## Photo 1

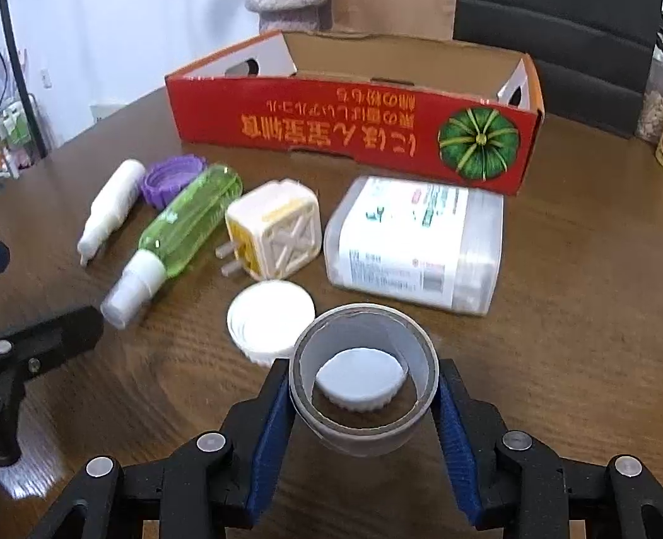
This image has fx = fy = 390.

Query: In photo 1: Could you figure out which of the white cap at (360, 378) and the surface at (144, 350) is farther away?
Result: the surface at (144, 350)
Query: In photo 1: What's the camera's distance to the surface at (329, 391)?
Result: 5.9in
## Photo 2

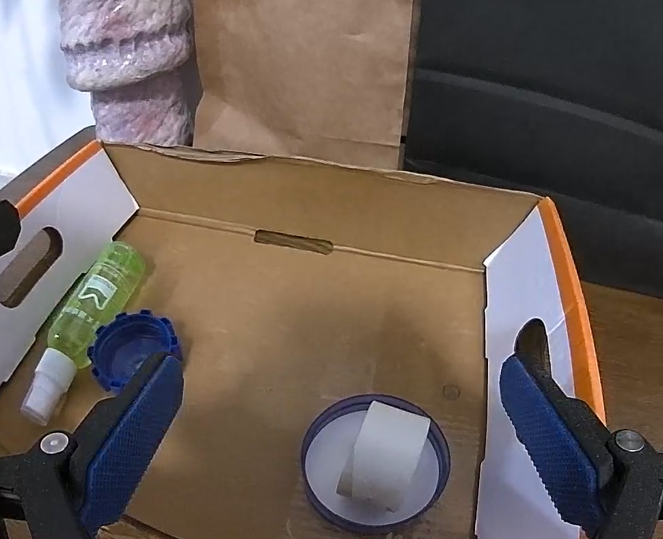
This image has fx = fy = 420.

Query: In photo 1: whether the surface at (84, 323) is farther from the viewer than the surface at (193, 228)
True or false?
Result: false
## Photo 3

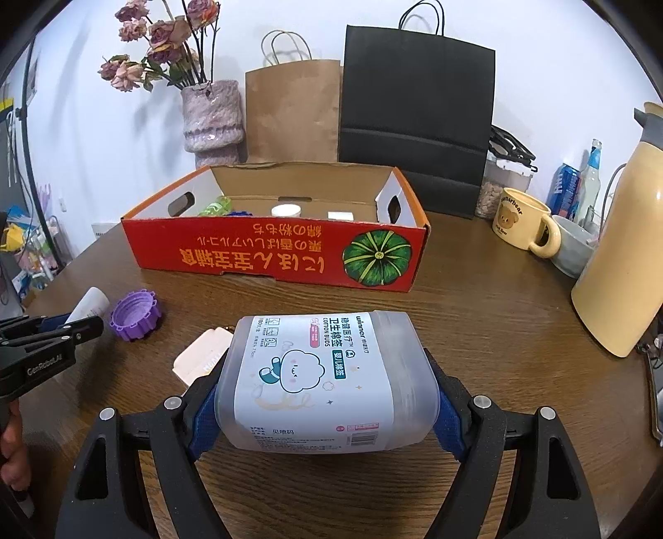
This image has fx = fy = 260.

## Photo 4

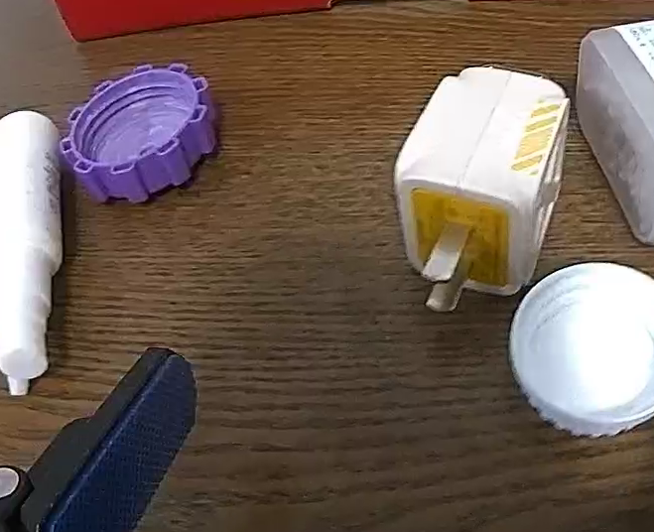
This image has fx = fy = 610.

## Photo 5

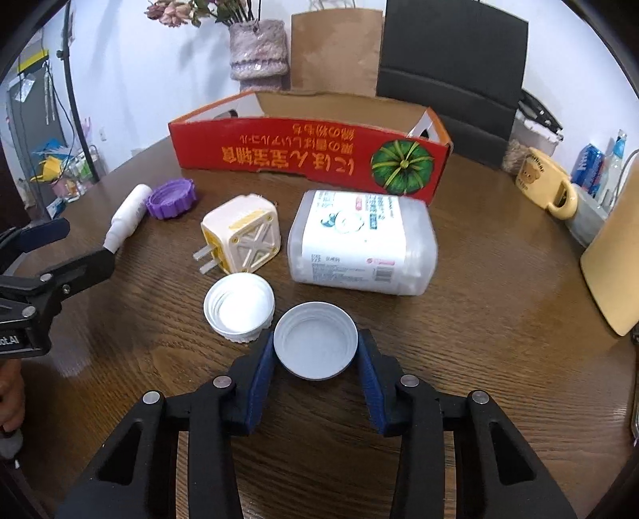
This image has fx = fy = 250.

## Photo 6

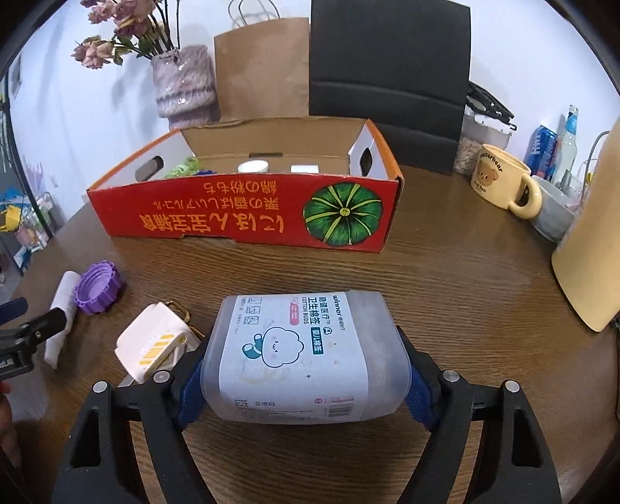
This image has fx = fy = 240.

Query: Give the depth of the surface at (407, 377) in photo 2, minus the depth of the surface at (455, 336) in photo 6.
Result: 3.3in
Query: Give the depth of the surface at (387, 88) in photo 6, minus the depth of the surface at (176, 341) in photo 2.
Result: 2.4in
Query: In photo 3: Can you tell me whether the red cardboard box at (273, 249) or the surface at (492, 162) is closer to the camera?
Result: the red cardboard box at (273, 249)
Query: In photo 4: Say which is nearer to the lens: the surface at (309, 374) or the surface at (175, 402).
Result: the surface at (175, 402)
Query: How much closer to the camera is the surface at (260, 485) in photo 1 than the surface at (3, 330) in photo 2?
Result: 5.1in
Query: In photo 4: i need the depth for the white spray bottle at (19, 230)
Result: 6.6in
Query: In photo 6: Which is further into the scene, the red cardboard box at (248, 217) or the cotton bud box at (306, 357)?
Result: the red cardboard box
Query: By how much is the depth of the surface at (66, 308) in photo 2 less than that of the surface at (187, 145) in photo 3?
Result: 7.8in
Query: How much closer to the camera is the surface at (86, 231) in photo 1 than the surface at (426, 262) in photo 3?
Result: 2.1in
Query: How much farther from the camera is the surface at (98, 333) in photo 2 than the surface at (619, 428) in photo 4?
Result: 3.7in
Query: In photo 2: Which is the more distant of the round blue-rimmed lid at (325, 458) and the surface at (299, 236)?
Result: the surface at (299, 236)
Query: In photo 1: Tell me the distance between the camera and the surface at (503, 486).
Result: 2.4in
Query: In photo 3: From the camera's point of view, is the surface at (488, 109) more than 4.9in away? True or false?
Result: true
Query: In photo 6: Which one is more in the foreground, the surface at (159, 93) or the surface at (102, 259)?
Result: the surface at (102, 259)
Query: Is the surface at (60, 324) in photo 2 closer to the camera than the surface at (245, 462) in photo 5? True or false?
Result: false
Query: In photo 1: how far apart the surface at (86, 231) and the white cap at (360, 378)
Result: 8.2in
